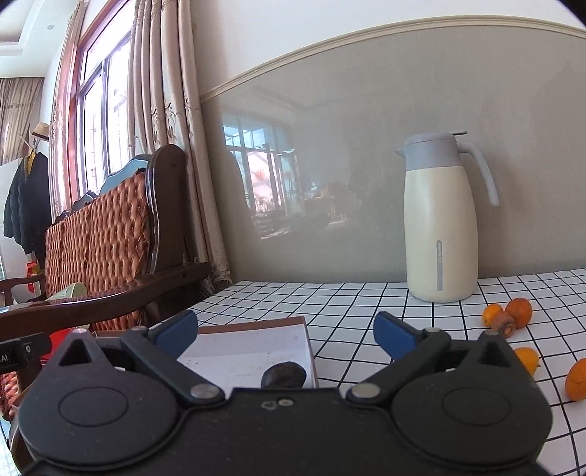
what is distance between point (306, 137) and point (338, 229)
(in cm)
It comes to 22.4 cm.
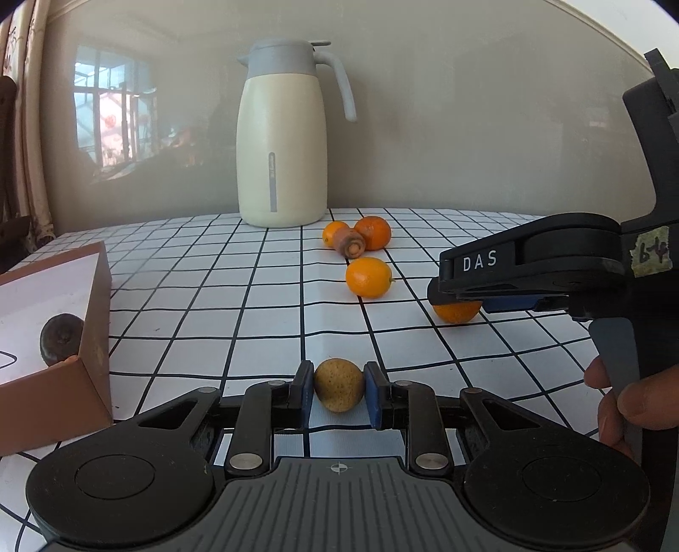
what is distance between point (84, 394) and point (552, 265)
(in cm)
It comes to 20.0 cm.
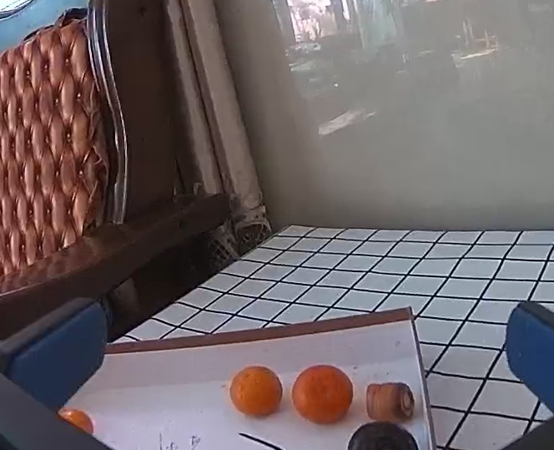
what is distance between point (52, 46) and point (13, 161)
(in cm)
It comes to 20.7 cm.
